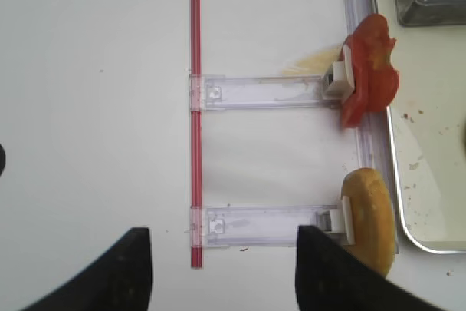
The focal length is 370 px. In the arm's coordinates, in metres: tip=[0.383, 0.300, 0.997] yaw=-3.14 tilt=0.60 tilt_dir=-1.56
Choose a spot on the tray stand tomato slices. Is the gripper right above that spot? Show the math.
Tray stand tomato slices: at (369, 70)
Going straight down, the gripper lands at: (221, 252)
Offset right in the image ≈ 0.135 m
Offset up in the image ≈ 0.161 m
Image right, in the arm's axes = (cos(yaw), sin(yaw)) = (cos(-3.14), sin(-3.14)) = (-1.000, -0.002)
Image up, in the arm's axes = (-sin(yaw), cos(yaw)) = (0.002, -1.000)
Move = offset right × image right + offset up × image up = 0.135 × (-1.000, -0.002) + 0.161 × (0.002, -1.000) = (-0.135, -0.161) m
New position = tip + move = (0.383, 0.300) + (-0.135, -0.161) = (0.248, 0.139) m
Distance to move = √((-0.135)² + (-0.161)²) = 0.210 m
Lined up (within 0.02 m)? 0.210 ≥ 0.02, so no
